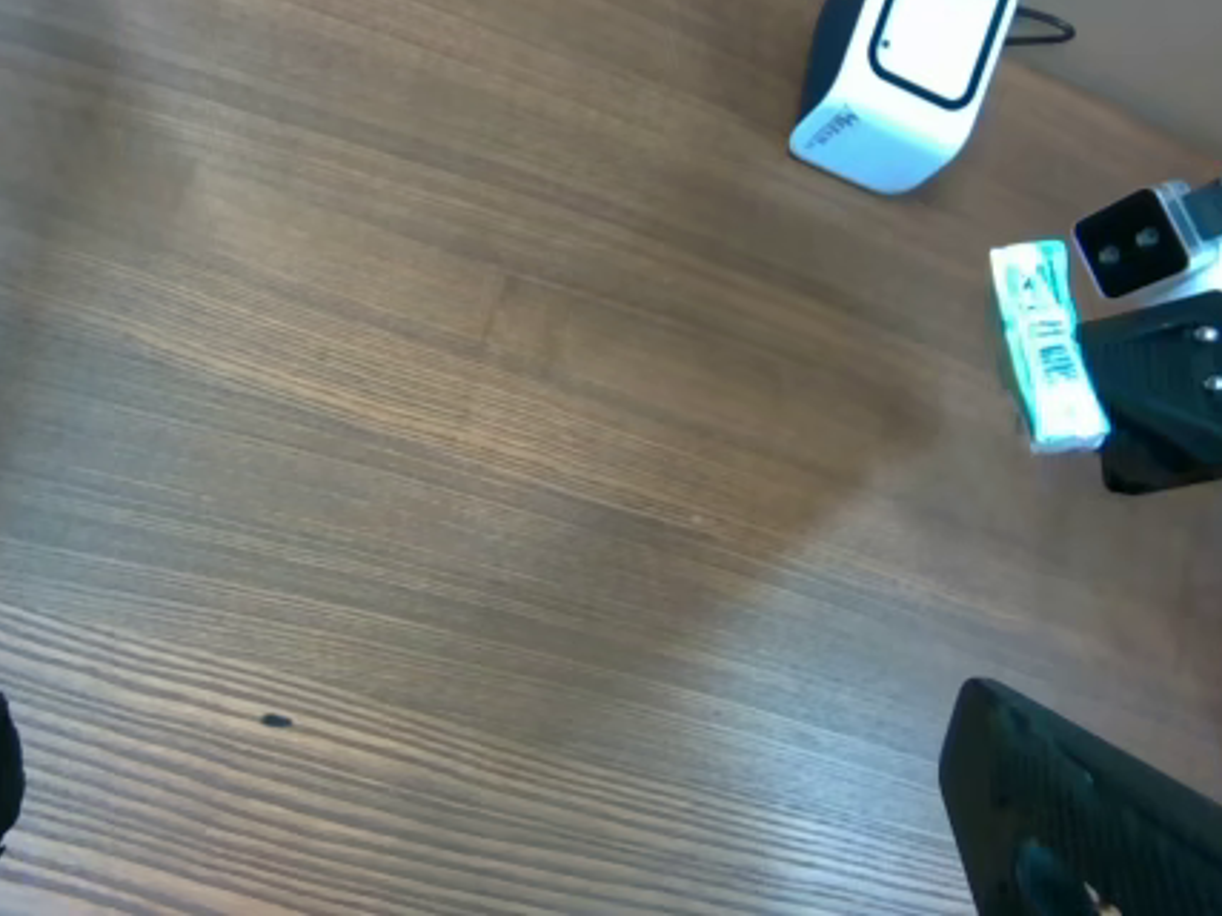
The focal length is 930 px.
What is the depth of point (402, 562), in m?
0.44
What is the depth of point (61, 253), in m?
0.42
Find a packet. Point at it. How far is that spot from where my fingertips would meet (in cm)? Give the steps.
Where the fingertips would meet: pixel (473, 732), depth ≈ 9.5 cm
Packet: pixel (1043, 342), depth ≈ 34.6 cm
Forward = object depth − fingertip depth = 34.6 − 9.5 = 25.1 cm
Right of the fingertips ≈ 21.2 cm
Down from the fingertips ≈ -5.7 cm
Straight-line distance = √(forward² + right² + down²) = √(25.1² + 21.2² + (-5.7)²) = 33.3 cm
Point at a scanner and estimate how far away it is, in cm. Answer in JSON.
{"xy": [905, 58], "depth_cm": 50.4}
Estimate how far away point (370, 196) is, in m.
0.47
